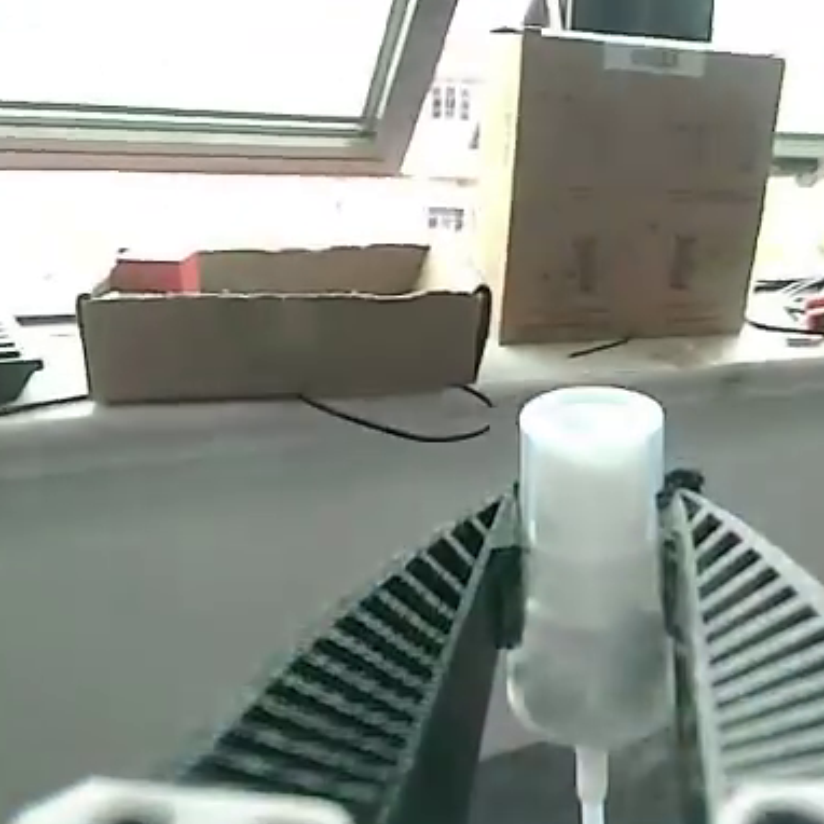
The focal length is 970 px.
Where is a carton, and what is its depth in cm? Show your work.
Location: (628, 147)
Endpoints: (611, 334), (638, 40)
Span in pixels = sqrt((638 - 611)^2 + (334 - 40)^2) = 295 px
True span ≈ 17.2 cm
Depth = focal length * true span / span in pixels = 970 * 17.2 / 295 = 56.6 cm
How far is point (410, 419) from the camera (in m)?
0.483
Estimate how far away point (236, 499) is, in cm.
50.3
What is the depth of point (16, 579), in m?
0.462
